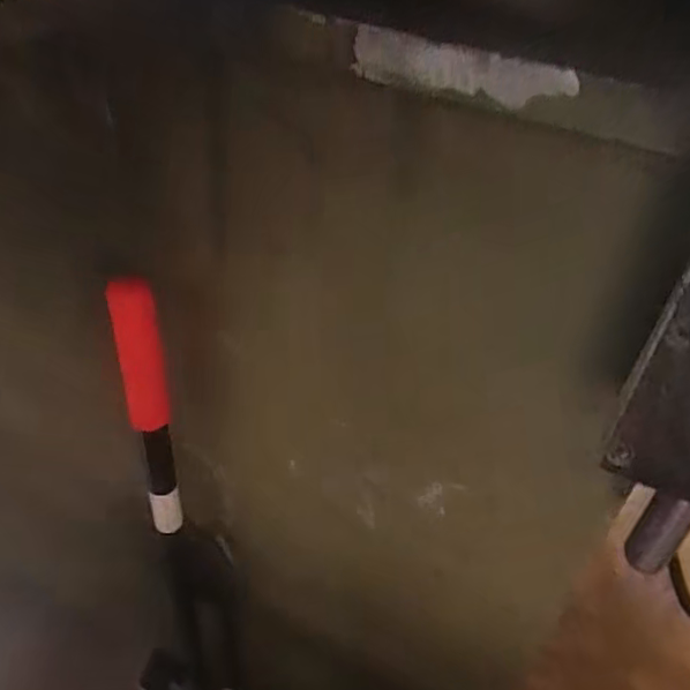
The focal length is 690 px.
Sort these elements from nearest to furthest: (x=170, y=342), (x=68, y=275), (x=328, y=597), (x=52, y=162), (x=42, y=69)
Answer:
(x=42, y=69), (x=52, y=162), (x=170, y=342), (x=68, y=275), (x=328, y=597)

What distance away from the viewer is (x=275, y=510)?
20.60 inches

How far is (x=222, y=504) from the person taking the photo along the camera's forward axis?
0.560m

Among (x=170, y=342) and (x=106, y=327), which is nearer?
(x=170, y=342)

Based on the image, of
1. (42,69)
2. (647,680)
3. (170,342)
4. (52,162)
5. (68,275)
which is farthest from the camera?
(647,680)

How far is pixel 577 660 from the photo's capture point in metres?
0.871

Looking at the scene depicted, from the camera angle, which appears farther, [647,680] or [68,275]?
[647,680]

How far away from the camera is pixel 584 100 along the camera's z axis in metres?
0.238

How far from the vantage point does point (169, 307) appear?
17.07 inches

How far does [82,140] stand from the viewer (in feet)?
1.209

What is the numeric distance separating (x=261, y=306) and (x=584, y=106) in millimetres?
226

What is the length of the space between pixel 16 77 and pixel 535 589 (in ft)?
1.419

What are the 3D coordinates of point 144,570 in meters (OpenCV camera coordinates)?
(-0.261, 0.294, 0.896)

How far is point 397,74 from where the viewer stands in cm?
26.4

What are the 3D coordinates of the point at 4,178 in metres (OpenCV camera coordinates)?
(-0.221, -0.108, 0.446)

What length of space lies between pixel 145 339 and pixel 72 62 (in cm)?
16.4

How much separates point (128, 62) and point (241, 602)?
1.807 ft

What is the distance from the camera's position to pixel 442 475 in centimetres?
42.0

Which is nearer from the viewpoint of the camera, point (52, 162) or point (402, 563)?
point (52, 162)

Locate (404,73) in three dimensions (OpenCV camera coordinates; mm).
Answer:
(23, -104, 262)

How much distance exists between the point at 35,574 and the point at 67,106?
0.774 m

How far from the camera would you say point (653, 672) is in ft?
2.611

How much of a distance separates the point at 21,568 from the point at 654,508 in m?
0.880
